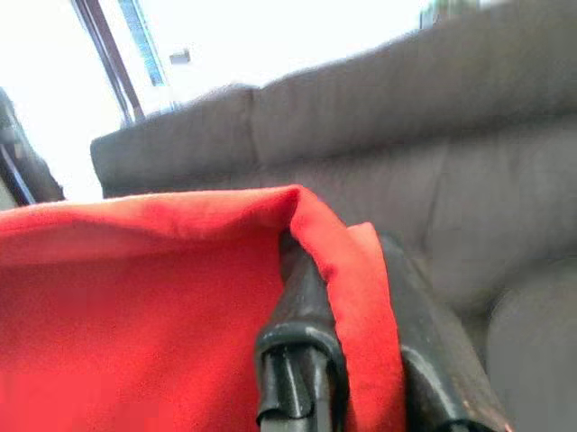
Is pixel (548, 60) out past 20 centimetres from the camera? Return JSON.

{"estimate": true}

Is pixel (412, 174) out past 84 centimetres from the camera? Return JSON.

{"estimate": false}

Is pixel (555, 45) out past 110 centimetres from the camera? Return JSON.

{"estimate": false}

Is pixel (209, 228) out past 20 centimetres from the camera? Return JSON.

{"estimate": false}

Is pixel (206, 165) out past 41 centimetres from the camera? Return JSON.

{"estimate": true}

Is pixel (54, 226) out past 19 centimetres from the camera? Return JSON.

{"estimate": false}

